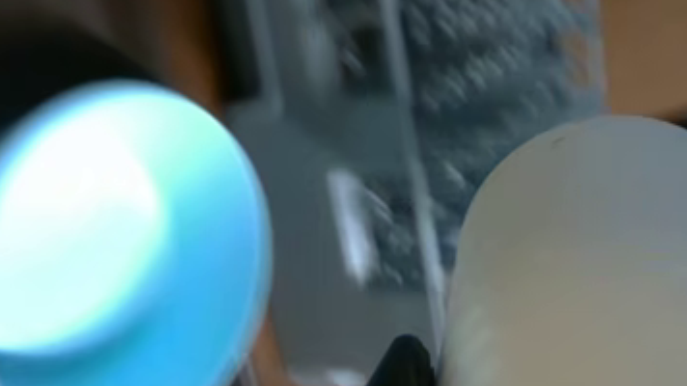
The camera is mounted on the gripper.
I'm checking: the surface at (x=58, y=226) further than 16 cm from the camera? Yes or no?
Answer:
yes
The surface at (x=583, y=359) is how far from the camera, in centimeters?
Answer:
roughly 6.5 cm
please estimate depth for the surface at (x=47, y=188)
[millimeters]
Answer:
roughly 244 mm
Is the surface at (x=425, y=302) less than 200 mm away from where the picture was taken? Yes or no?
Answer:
no
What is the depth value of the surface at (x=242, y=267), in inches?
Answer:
roughly 10.6 in
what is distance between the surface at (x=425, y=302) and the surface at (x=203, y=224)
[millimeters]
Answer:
roughly 109 mm
